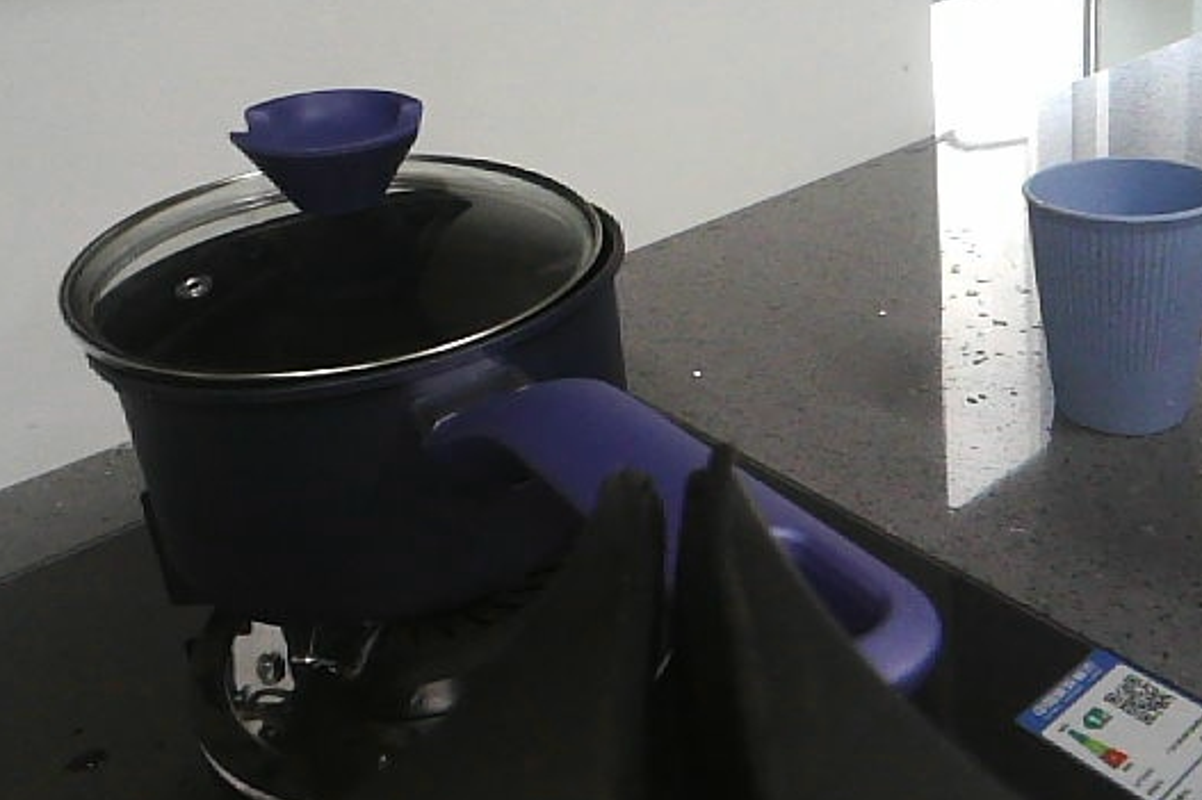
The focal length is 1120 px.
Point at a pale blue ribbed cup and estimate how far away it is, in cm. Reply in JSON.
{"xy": [1123, 229], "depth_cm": 45.1}
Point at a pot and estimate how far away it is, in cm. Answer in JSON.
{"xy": [263, 438], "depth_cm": 30.0}
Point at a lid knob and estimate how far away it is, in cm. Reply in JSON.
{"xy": [334, 149], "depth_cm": 32.8}
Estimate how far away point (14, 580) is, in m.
0.486
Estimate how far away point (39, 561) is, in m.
0.499
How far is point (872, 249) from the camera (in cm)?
73.4
